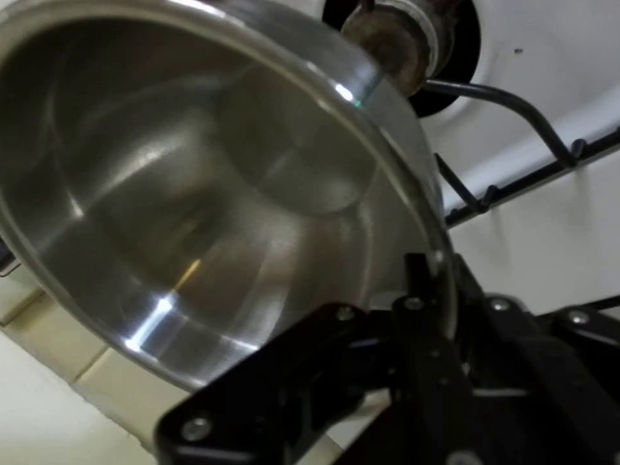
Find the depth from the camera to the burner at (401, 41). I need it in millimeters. 267 mm
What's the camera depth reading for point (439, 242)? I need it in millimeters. 128 mm
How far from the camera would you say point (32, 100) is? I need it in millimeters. 160 mm
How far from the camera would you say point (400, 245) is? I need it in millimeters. 183 mm
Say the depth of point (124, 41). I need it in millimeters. 160 mm
